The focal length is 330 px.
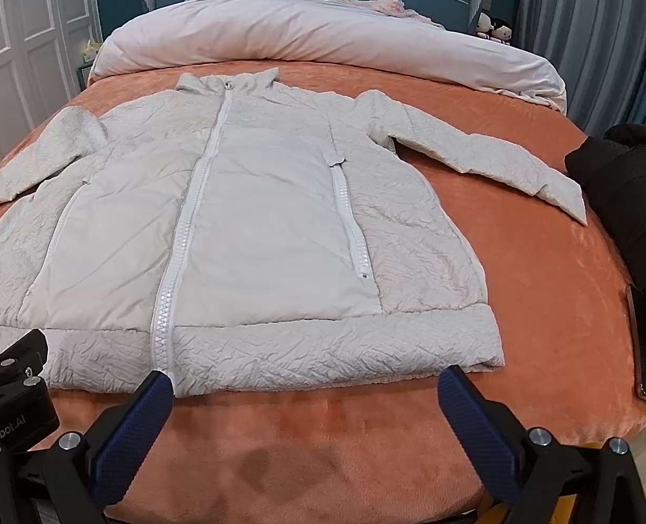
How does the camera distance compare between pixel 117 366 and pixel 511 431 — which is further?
pixel 117 366

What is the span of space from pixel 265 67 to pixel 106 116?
1.568 ft

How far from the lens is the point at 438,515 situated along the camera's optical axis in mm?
163

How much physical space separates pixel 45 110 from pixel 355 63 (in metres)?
1.532

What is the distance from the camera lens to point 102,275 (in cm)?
22.0

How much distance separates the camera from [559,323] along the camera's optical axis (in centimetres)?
27.5

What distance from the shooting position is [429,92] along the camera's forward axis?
0.739m

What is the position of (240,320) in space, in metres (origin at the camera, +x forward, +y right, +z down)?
(0.208, -0.054, 0.039)

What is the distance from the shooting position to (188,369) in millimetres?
186

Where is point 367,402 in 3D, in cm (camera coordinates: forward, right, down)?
(22.0, 3.3, 10.1)

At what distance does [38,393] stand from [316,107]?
0.567 meters

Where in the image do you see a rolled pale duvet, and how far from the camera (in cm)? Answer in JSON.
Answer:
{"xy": [325, 33], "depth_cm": 78.0}

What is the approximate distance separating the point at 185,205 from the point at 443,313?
24.9cm

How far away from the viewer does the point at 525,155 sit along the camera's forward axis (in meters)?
0.469

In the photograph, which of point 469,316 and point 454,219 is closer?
point 469,316

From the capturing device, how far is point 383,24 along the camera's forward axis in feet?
2.539

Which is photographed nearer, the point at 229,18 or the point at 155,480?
the point at 155,480

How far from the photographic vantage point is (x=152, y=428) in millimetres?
86
